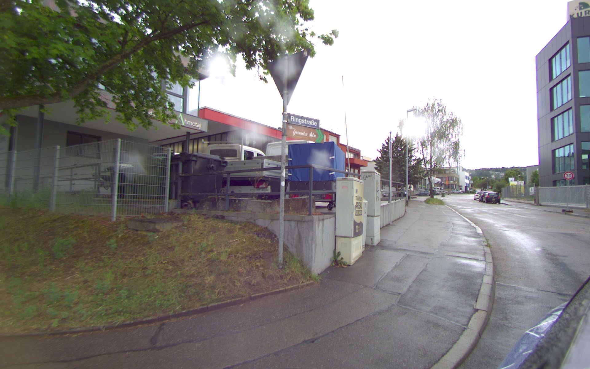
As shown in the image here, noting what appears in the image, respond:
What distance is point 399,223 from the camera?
11213mm

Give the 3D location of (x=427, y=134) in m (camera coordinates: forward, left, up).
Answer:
(39.29, -17.55, 5.73)

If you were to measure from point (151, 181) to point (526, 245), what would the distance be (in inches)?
369

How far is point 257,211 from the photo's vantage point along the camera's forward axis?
5619 millimetres

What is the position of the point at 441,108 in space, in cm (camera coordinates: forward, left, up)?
(4040, -1985, 929)

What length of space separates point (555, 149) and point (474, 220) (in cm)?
3700

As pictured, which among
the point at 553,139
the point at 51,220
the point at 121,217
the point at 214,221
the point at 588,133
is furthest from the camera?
the point at 553,139

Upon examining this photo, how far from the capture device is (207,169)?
22.5 feet

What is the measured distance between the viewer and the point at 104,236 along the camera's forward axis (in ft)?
17.0

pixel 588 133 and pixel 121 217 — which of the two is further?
pixel 588 133

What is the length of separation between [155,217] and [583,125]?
47241 mm

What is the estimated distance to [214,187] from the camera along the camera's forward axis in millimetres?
7021

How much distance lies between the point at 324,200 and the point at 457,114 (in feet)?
126

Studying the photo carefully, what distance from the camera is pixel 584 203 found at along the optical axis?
2753 cm

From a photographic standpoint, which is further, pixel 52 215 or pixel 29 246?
pixel 52 215

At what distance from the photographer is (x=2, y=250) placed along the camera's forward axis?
5.30m

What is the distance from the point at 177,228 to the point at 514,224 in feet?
47.6

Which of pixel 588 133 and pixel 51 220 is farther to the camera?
pixel 588 133

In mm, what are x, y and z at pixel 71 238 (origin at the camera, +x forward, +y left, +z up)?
(4921, 3546, -896)

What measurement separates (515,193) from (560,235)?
44.1 metres

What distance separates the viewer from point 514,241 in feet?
28.4

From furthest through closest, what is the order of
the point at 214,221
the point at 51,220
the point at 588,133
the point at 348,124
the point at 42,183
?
the point at 588,133 → the point at 348,124 → the point at 42,183 → the point at 51,220 → the point at 214,221

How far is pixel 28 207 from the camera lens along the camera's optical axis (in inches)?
291
